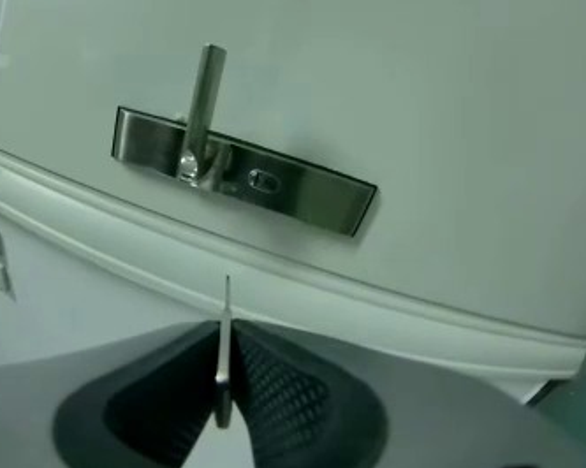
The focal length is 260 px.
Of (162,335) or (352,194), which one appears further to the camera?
(352,194)

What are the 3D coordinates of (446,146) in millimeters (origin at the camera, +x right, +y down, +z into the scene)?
(185, -96, 295)

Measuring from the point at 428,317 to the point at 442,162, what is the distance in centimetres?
23.9

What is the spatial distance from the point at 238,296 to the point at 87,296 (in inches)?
12.03

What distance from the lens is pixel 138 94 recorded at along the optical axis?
25.1 cm

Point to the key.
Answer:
(224, 345)

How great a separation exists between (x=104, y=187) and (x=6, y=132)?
227mm

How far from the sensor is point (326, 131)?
283 mm

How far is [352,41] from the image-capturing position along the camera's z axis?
0.240 metres

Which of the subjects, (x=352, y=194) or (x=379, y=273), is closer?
(x=352, y=194)

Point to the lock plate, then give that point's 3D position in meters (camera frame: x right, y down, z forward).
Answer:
[245, 169], at (-0.052, -0.072, 0.290)

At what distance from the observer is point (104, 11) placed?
7.76 inches

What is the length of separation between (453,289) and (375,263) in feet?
0.464

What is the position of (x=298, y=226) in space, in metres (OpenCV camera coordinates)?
(0.007, -0.010, 0.337)

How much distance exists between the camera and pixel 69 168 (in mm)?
289

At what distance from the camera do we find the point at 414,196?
1.058 feet

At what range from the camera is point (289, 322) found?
0.381m

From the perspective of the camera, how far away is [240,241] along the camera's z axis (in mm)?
350

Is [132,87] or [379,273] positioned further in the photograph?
[379,273]
